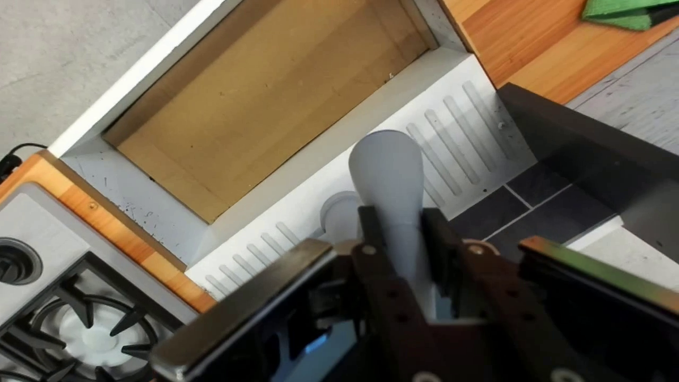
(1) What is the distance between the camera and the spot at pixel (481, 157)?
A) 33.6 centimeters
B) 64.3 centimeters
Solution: A)
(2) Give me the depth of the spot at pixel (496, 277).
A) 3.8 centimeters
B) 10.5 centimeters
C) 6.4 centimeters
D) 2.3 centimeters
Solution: B)
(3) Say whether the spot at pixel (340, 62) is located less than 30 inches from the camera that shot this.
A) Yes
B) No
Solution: A)
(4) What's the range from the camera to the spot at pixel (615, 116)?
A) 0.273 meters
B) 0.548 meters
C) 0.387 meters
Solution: A)
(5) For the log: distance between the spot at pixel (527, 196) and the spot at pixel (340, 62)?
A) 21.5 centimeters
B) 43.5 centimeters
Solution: A)
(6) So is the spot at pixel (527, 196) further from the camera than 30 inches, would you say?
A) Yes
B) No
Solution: B)
